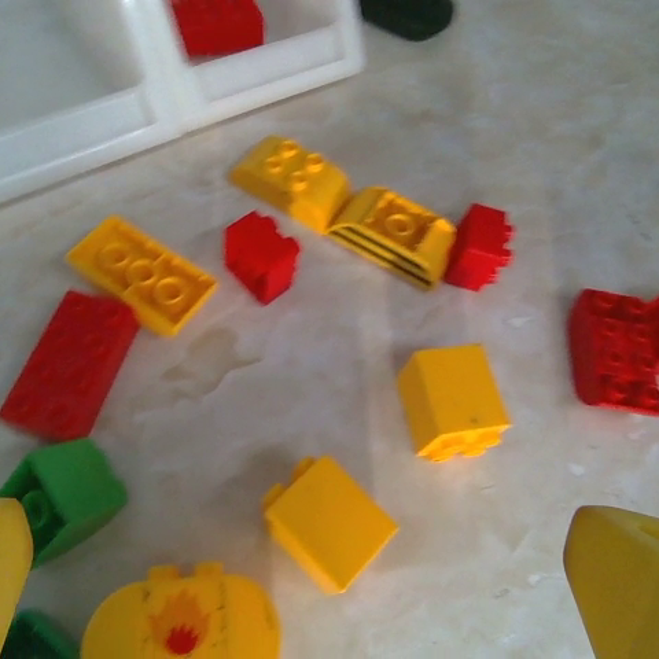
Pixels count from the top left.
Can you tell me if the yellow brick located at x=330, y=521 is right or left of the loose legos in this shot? right
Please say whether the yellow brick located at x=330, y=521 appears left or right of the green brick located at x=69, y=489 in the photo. right
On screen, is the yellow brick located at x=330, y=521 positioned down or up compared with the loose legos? down
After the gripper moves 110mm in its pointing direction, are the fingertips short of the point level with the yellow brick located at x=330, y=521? nope
